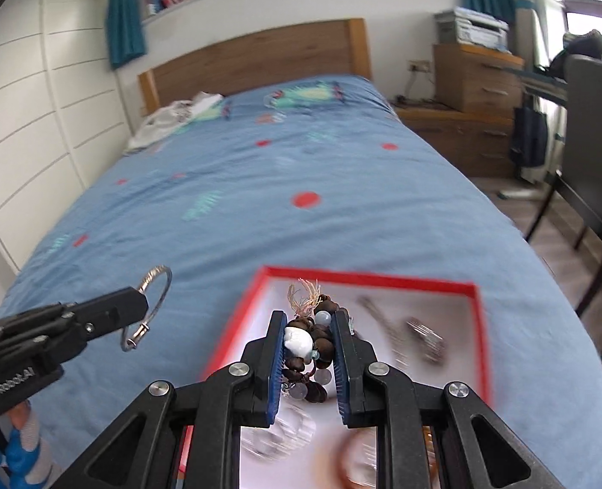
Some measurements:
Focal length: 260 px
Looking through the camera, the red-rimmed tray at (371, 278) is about 8.8 inches away.
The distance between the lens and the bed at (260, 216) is 16.0 inches.
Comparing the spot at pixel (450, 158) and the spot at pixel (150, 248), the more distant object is the spot at pixel (450, 158).
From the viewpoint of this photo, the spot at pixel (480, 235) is 11.4 inches away.
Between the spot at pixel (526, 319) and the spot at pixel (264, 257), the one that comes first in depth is the spot at pixel (526, 319).
